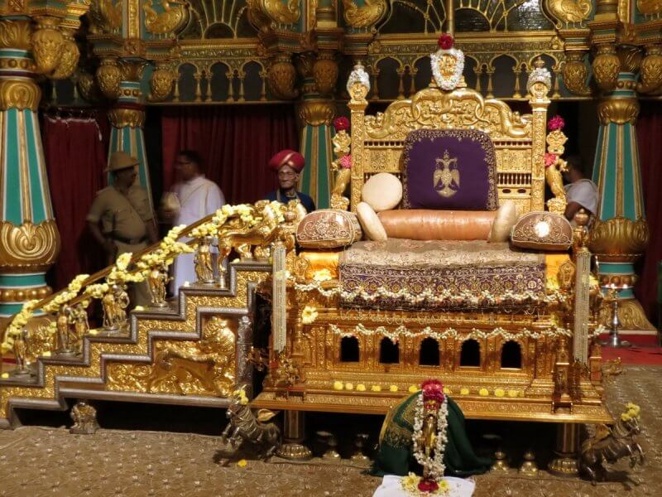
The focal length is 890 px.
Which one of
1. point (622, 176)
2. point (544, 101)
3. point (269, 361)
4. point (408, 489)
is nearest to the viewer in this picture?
point (408, 489)

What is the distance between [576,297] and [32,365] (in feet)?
11.7

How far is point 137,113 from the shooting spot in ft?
30.0

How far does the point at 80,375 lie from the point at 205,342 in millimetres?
871

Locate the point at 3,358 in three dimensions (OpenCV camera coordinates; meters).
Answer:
(-2.72, 0.91, 7.38)

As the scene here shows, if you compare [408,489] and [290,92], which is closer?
[408,489]

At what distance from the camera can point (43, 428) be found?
5711 mm

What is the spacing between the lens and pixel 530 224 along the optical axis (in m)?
5.18

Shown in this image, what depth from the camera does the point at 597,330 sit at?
4.83m

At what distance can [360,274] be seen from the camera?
511 cm

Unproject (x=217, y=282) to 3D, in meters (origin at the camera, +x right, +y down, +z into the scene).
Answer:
(-0.72, 0.22, 5.61)

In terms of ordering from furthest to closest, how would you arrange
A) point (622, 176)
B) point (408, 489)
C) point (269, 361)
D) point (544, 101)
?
point (622, 176) > point (544, 101) > point (269, 361) > point (408, 489)

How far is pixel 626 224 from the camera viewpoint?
834cm

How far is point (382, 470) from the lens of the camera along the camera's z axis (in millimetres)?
4711

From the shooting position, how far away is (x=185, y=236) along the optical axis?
19.3ft

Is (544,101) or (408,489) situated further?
(544,101)

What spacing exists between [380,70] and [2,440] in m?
5.04

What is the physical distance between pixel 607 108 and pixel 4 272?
5587 mm

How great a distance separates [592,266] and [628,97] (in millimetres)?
1612

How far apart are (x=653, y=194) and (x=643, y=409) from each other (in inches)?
129

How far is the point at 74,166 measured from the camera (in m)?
9.05

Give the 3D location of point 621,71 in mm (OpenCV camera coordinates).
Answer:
(2707, -1644, 8266)

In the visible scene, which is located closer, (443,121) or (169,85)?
(443,121)
